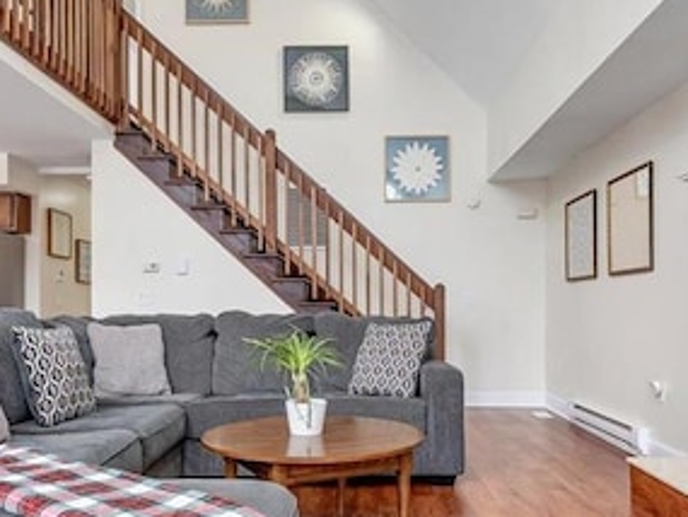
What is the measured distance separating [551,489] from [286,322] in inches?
70.8

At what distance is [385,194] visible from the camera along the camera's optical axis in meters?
6.57

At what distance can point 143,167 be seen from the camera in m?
5.93

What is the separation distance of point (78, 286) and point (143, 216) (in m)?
2.49

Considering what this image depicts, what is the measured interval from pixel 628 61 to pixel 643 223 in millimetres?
1214

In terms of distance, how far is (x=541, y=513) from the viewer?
3.04 meters

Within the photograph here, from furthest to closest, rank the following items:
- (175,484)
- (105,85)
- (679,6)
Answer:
(105,85)
(679,6)
(175,484)

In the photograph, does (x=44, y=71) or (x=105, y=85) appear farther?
(x=105, y=85)

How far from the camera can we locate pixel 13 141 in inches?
230

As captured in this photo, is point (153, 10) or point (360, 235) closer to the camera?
point (360, 235)

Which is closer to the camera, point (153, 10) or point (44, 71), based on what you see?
point (44, 71)

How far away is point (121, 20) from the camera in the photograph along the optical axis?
597cm

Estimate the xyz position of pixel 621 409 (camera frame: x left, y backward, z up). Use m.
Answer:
(-1.81, -4.66, -0.99)

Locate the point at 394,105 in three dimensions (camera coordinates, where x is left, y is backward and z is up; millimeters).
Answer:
(-455, -6619, 1347)

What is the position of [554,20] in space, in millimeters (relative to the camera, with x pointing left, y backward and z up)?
(-1231, -4372, 1378)

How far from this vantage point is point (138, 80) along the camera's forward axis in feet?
19.9

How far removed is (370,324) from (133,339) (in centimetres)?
136

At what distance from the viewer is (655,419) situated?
4.13m

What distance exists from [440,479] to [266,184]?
120 inches

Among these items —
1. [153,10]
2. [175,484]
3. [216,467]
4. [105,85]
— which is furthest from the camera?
[153,10]

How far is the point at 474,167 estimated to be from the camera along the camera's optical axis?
21.6ft

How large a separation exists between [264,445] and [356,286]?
345 cm

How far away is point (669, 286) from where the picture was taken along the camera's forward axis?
401cm
